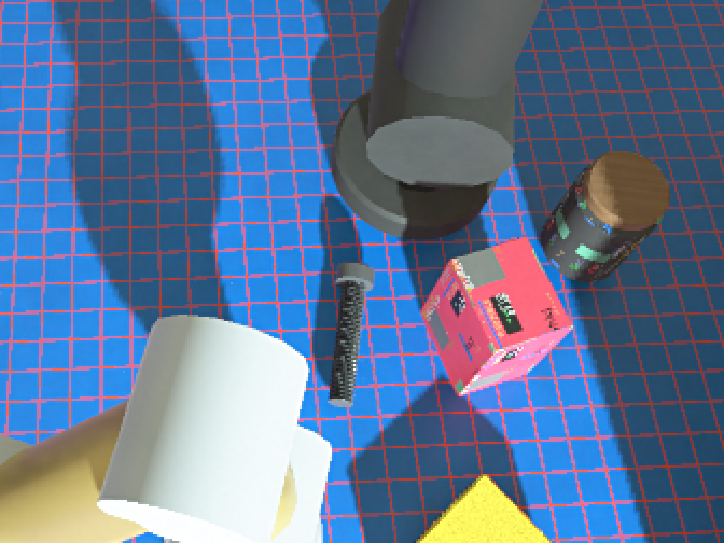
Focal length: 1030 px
depth of the box near (494, 315)
I need it in meters. A rough figure will do. Reply in plain English. Its depth is about 0.76 meters.
How far does the camera sit from the jar near (604, 216) in meters? A rough figure will do. Reply in plain English. 0.81 meters from the camera.
How far away does the bolt near (347, 330) sit from the point where this was shot in meters? A rough figure will do. Reply in plain English. Roughly 0.84 meters from the viewpoint.
Measure the straight-line distance from the bolt near (347, 330) to the box near (494, 315). I need it in meters. A rough figure will do. Reply in plain English. It comes to 0.13 meters.
From the camera, how far is the surface at (628, 218) in meters? A rough figure will do. Reply in plain English. Approximately 0.80 meters.
